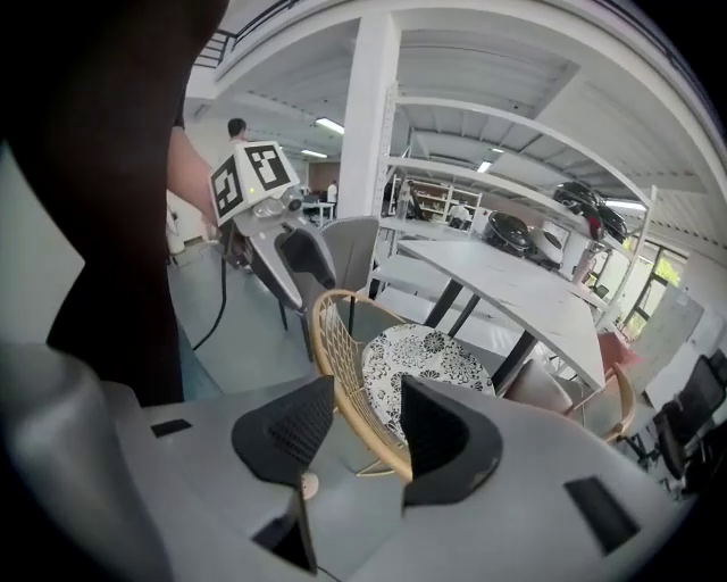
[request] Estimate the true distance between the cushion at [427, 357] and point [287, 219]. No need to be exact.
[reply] Around 57 cm.
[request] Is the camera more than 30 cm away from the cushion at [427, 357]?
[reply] Yes.
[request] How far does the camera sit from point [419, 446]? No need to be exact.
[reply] Around 8 cm.
